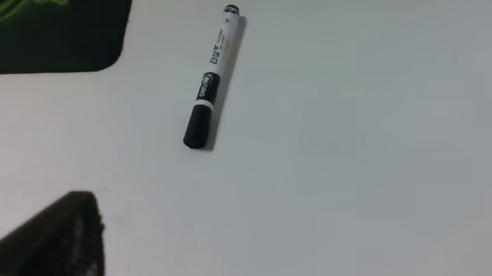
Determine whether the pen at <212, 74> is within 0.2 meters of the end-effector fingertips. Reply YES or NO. NO
